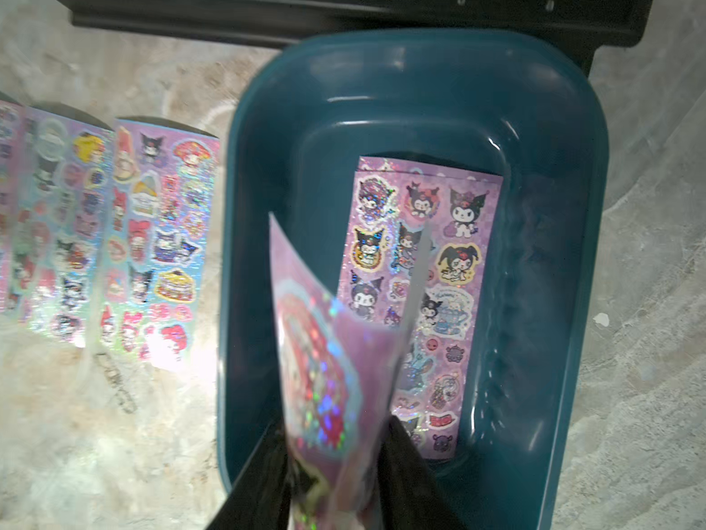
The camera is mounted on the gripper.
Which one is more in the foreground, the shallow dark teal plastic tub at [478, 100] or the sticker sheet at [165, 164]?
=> Closer: the shallow dark teal plastic tub
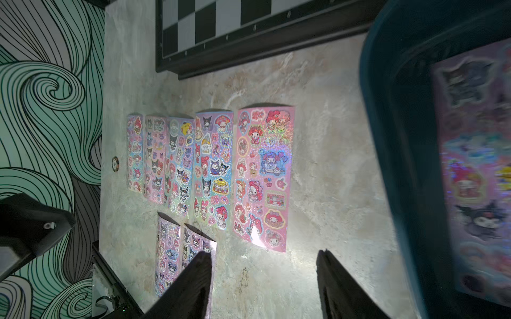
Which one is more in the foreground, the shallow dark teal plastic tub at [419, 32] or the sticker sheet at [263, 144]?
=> Closer: the shallow dark teal plastic tub
